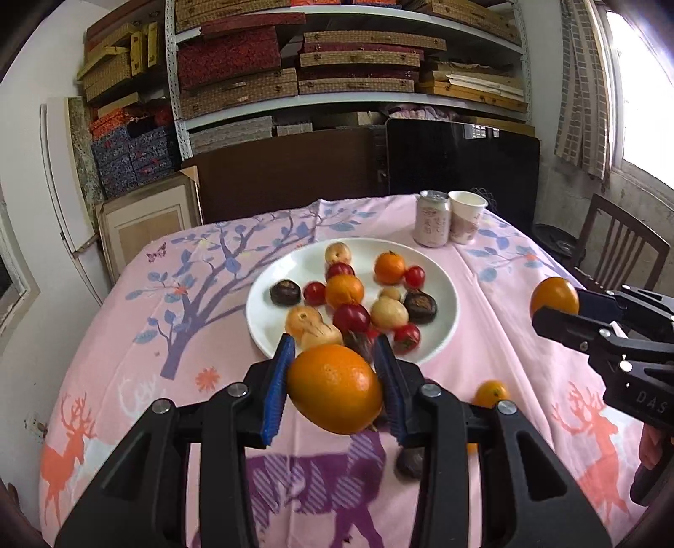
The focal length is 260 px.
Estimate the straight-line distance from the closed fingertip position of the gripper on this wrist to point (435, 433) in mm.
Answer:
78

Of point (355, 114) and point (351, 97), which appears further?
point (355, 114)

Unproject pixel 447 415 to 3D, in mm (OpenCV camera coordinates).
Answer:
(34, 41, 65)

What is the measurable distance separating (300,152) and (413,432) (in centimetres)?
114.1

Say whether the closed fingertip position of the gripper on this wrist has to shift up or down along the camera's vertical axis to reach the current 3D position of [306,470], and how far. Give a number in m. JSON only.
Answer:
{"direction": "down", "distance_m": 0.128}

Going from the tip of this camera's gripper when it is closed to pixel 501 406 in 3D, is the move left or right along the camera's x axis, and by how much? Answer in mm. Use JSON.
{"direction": "right", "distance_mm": 55}

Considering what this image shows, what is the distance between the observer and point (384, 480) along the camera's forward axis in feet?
0.529

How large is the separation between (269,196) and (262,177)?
0.311ft

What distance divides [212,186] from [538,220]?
183.4 cm

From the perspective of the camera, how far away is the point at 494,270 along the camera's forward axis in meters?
0.359

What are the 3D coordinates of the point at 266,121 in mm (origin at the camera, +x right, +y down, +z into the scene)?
(-300, -700, 985)

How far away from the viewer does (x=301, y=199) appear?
1.123 metres

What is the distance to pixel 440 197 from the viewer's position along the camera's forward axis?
402 mm

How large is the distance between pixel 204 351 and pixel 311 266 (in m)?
0.196

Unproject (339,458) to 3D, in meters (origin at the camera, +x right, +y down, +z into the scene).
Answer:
(0.005, 0.153, 0.182)

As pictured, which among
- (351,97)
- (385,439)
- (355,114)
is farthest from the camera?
(355,114)

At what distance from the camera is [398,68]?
898 millimetres

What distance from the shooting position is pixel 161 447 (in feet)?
0.156

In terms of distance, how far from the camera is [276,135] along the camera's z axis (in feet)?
3.376

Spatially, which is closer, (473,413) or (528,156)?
(473,413)

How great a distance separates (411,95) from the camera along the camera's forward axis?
0.953 m

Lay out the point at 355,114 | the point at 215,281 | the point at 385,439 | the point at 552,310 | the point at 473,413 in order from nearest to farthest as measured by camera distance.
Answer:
the point at 473,413 → the point at 552,310 → the point at 385,439 → the point at 215,281 → the point at 355,114

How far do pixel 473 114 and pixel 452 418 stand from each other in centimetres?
153.1

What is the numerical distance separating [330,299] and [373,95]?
1074 mm

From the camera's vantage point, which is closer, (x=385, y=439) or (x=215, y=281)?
(x=385, y=439)

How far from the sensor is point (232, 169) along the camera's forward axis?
1016 mm

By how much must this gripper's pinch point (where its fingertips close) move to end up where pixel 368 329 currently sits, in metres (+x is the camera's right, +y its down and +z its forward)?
(0.037, 0.019, 0.133)
